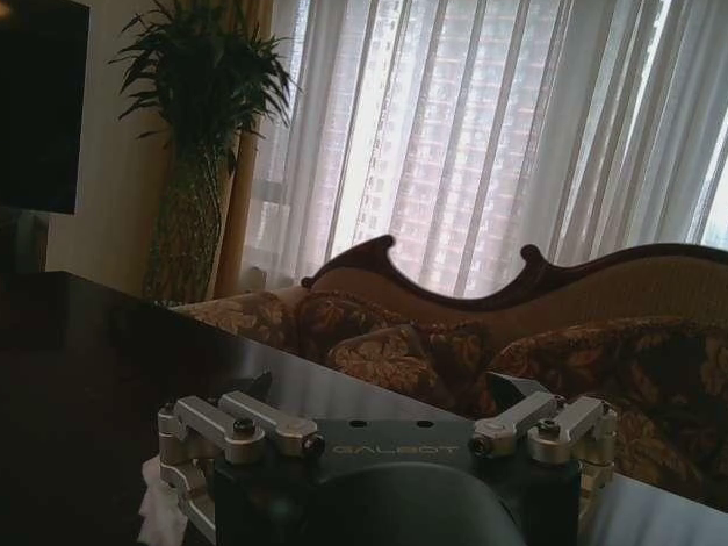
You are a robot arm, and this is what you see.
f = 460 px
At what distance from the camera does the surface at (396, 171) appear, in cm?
Around 245 cm.
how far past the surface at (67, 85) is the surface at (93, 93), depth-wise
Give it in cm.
Around 33 cm.
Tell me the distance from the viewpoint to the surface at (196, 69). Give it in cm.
Around 187 cm.
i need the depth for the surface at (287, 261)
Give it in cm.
Around 278 cm.
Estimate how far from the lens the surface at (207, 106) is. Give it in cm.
Around 195 cm.
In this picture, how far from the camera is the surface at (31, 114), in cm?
Around 199 cm.
